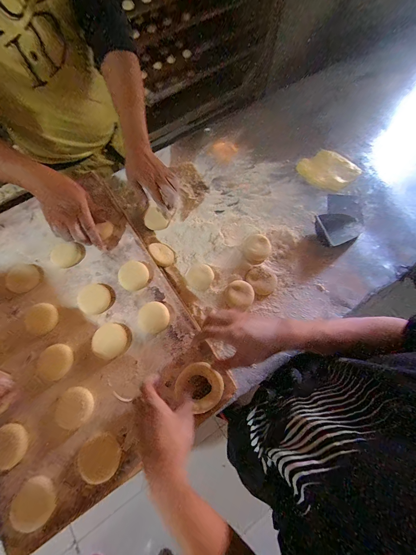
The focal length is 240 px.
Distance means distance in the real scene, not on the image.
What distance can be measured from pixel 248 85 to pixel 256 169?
7.21 inches

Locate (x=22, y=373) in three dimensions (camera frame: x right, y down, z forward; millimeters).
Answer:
(-331, 171, 435)

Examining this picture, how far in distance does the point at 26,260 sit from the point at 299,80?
711 mm

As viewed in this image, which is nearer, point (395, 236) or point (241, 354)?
point (241, 354)

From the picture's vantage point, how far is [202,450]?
108.0 centimetres

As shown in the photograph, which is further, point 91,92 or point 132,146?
point 91,92

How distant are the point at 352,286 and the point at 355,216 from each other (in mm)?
189

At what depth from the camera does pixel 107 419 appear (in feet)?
1.388

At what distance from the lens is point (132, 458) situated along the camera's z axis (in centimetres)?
40.3

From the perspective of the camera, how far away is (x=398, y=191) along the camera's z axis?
64.7cm

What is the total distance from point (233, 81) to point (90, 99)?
1.145ft

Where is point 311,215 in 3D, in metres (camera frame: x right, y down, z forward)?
(0.262, -0.155, 0.614)

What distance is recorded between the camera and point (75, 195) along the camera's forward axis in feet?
1.557

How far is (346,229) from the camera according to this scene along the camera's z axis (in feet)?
1.973

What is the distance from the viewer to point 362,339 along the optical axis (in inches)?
15.47

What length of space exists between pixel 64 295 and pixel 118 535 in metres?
1.318

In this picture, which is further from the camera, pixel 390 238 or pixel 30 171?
pixel 390 238

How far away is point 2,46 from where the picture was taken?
429mm

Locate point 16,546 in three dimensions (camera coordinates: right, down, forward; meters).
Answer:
(-0.289, 0.406, 0.368)

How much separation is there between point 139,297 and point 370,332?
1.375 feet

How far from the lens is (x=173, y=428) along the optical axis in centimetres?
34.4
